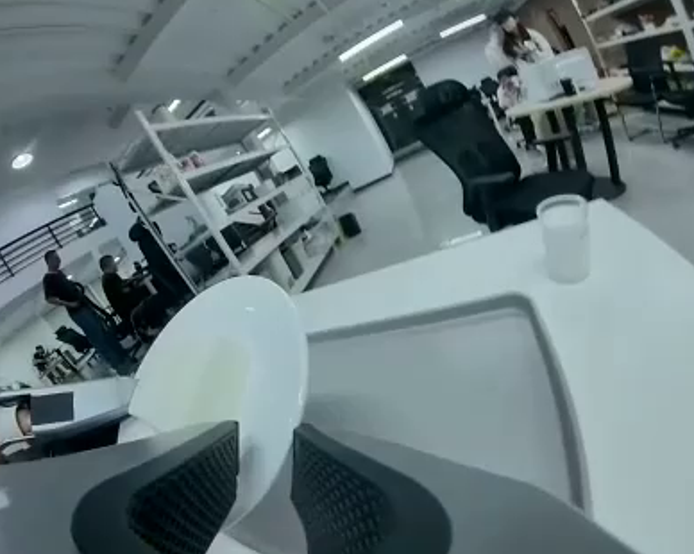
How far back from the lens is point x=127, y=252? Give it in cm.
340.0
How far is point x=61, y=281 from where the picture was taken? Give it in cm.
179.9
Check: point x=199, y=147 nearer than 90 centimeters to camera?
no
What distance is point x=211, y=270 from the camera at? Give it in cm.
201.8
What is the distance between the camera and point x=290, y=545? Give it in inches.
5.6
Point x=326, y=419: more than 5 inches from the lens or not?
yes
